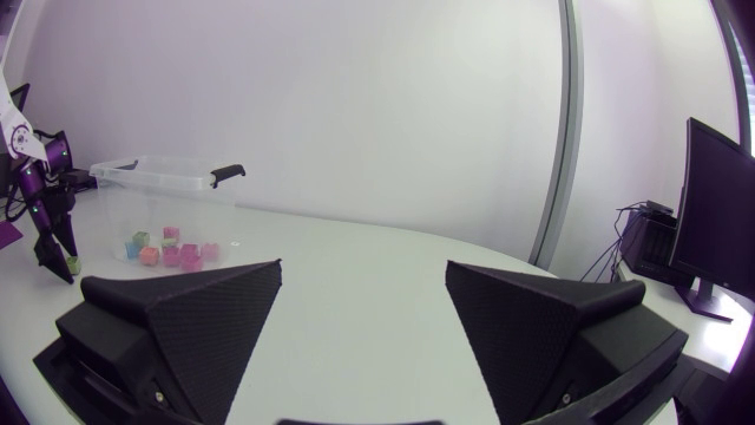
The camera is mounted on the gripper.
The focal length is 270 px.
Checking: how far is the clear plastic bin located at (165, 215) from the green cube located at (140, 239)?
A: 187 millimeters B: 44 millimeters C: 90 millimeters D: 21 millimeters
C
